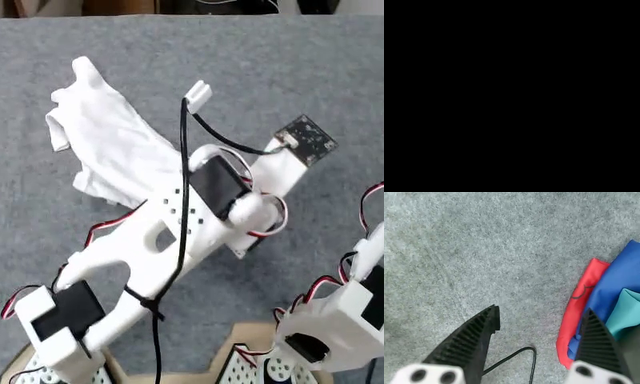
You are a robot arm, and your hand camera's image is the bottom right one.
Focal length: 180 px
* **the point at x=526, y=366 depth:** 26 centimeters
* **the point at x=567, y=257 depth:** 22 centimeters
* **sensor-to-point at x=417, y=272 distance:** 22 centimeters
